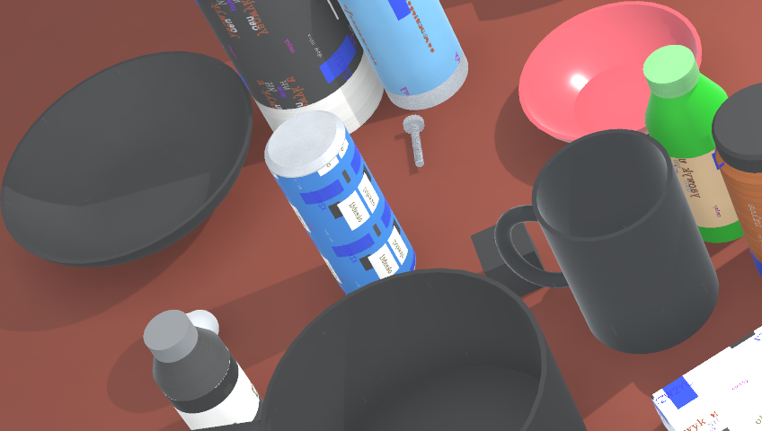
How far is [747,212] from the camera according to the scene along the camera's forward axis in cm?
118.5

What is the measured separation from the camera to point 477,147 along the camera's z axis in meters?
1.41

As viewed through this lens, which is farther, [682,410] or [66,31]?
[66,31]

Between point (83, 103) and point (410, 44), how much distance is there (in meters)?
0.27

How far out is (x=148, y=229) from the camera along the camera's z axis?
146.5cm

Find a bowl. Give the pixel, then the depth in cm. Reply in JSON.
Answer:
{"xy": [128, 160], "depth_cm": 152.0}

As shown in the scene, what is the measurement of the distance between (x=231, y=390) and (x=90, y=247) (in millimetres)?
235

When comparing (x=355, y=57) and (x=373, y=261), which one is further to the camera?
(x=355, y=57)

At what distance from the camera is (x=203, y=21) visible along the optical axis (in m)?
1.60

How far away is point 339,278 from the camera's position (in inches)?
52.69

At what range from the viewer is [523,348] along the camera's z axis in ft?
4.05

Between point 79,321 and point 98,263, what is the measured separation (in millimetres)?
53

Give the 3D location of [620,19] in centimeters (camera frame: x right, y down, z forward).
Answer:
(16.0, -13.1, 139.8)

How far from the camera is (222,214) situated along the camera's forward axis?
1.45 meters

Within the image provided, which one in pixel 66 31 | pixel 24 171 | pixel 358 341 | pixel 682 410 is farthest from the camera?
pixel 66 31

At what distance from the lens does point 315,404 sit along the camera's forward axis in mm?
1244

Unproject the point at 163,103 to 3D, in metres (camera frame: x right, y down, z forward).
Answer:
(-0.158, -0.081, 1.527)

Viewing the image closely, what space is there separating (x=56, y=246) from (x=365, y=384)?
0.989 ft
